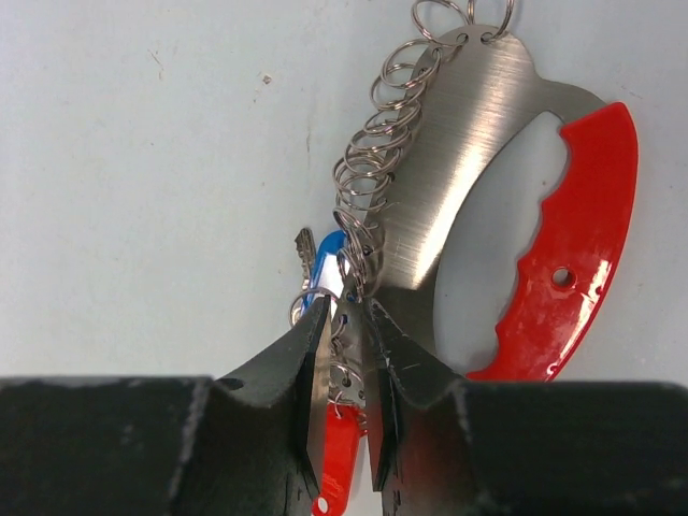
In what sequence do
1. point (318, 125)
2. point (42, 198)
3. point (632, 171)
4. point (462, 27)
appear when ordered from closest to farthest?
point (632, 171)
point (462, 27)
point (318, 125)
point (42, 198)

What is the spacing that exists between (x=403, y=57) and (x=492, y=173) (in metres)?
0.058

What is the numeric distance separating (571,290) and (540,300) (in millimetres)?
10

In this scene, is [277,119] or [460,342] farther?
[277,119]

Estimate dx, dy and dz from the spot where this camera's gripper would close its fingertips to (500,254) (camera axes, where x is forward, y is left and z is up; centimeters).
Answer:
(0.4, -5.7, 1.9)

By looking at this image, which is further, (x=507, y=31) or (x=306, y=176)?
(x=306, y=176)

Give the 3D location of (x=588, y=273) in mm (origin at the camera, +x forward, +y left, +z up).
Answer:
(139, -80, -4)

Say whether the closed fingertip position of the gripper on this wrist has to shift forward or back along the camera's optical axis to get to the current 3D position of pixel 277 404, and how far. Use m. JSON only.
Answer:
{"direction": "back", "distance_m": 0.092}

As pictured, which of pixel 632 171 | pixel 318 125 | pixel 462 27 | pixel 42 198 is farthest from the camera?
pixel 42 198

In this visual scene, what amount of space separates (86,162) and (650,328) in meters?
0.279

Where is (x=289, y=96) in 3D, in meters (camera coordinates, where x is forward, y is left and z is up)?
(0.184, 0.026, 0.072)

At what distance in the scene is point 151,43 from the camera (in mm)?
214

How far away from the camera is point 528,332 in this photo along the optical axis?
0.148m

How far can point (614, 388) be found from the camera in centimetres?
3.4

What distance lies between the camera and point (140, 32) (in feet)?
0.712

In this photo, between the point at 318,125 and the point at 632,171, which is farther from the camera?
the point at 318,125

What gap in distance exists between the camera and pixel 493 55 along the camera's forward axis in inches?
5.92

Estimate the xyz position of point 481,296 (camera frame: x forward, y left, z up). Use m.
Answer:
(0.157, -0.049, -0.013)

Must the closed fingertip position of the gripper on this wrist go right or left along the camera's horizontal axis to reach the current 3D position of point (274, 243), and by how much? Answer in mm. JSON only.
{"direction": "left", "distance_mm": 32}

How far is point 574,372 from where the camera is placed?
0.477 ft

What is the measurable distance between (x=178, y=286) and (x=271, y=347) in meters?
0.133

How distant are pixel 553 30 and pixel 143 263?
0.213 metres

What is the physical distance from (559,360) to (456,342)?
36mm

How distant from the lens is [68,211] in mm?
245

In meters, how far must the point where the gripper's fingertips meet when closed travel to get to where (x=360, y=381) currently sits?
0.036

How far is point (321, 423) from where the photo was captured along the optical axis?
12.3cm

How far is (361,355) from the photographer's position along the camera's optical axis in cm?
15.8
